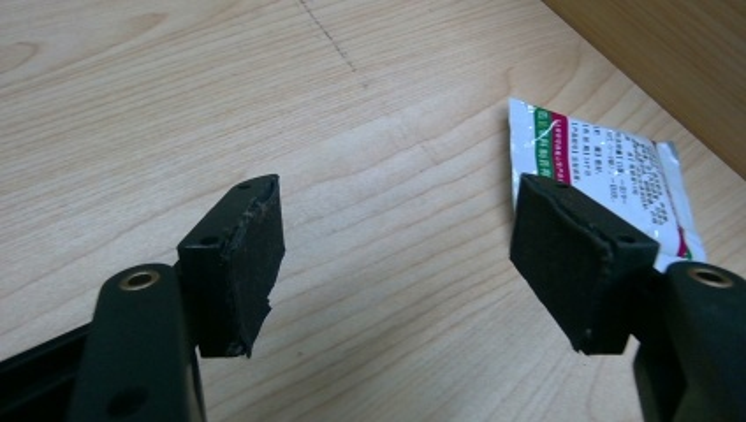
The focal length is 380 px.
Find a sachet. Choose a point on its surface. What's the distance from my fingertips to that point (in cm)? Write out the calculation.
Where the fingertips would meet: at (407, 218), depth ≈ 11.2 cm
Sachet: at (607, 162), depth ≈ 15.0 cm
Forward = object depth − fingertip depth = 15.0 − 11.2 = 3.8 cm
Right of the fingertips ≈ 8.3 cm
Down from the fingertips ≈ -2.1 cm
Straight-line distance = √(forward² + right² + down²) = √(3.8² + 8.3² + (-2.1)²) = 9.4 cm
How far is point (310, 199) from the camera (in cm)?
13.8
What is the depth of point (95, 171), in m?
0.13
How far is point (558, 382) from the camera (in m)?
0.12
